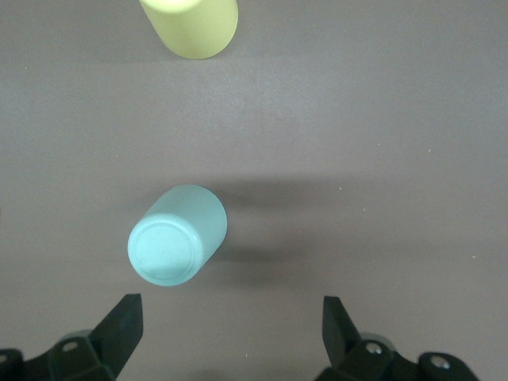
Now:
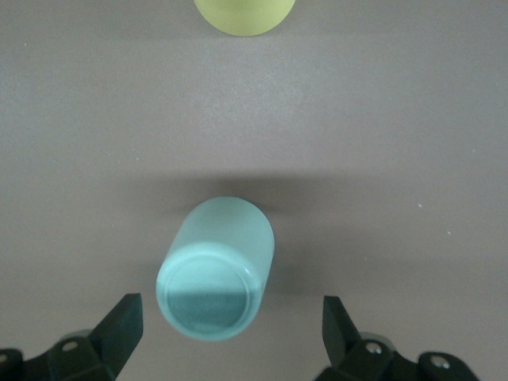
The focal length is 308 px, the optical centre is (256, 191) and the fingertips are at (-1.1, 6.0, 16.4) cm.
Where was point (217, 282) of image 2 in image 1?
[171, 242]
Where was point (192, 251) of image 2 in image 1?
[151, 220]
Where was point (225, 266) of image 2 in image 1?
[176, 230]
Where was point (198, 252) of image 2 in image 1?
[156, 221]
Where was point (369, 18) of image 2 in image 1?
[293, 43]
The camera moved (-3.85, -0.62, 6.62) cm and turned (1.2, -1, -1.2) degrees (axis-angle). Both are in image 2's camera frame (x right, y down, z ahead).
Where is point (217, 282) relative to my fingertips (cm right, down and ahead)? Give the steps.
In image 1: (171, 242)
Lens distortion: small
With the camera's turn undone = (171, 242) rotated by (-1.2, 1, 1.2) degrees = (175, 247)
Disparity in x = 175 - 217 = -42 px
Pixels from centre = 175 - 256 = -81 px
Depth = (focal length * move right - pixels from centre * move ahead) / disparity = (308 * (-3.85) - (-81) * 6.62) / (-42) = (-1185.8 - (-536.22)) / (-42) = -649.58 / (-42) = 15.5 cm
Right of the camera = (x - centre x) * depth / focal length = (217 - 256) * 15.5 / 308 = -2.0 cm
Down from the camera = (y - centre y) * depth / focal length = (282 - 191) * 15.5 / 308 = 4.6 cm
From the fingertips = (right, down, depth) - fingertips = (-2.0, 4.6, 15.5) - (-1.1, 6.0, 16.4) = (-0.9, -1.4, -0.9) cm
If I closed now, would that point be between the fingertips? maybe
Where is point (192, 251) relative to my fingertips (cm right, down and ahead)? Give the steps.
In image 1: (151, 220)
Lens distortion: small
With the camera's turn undone = (151, 220) rotated by (-1.2, 1, 1.2) degrees = (156, 224)
Disparity in x = 156 - 192 = -36 px
Pixels from centre = 156 - 256 = -100 px
Depth = (focal length * move right - pixels from centre * move ahead) / disparity = (308 * (-3.85) - (-100) * 6.62) / (-36) = (-1185.8 - (-662)) / (-36) = -523.8 / (-36) = 14.5 cm
Right of the camera = (x - centre x) * depth / focal length = (192 - 256) * 14.5 / 308 = -3.0 cm
Down from the camera = (y - centre y) * depth / focal length = (251 - 191) * 14.5 / 308 = 2.8 cm
From the fingertips = (right, down, depth) - fingertips = (-3.0, 2.8, 14.5) - (-1.1, 6.0, 16.4) = (-1.9, -3.2, -1.9) cm
If I closed now, would that point be between the fingertips? no
